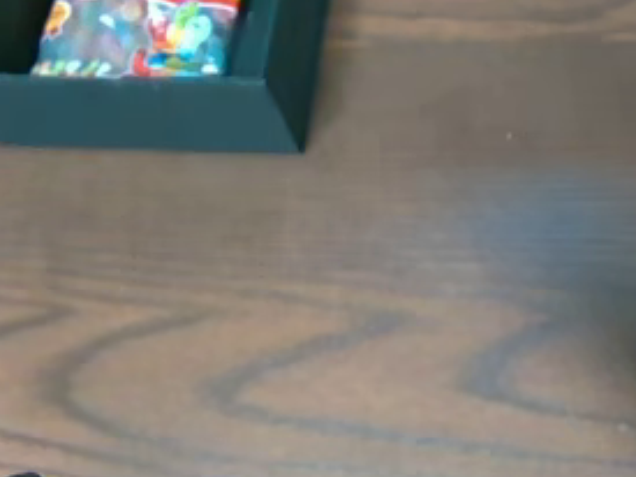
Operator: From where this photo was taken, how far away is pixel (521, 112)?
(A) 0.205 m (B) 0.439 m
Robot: B
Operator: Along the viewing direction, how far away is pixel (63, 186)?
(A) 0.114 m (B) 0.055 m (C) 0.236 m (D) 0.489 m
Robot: D
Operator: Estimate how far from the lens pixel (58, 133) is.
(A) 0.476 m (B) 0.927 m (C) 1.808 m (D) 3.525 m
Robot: A
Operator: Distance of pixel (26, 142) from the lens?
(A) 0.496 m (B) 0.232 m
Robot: A
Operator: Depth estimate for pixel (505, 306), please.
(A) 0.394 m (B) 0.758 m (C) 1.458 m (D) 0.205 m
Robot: A
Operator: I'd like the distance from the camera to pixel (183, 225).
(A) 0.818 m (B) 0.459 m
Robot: B
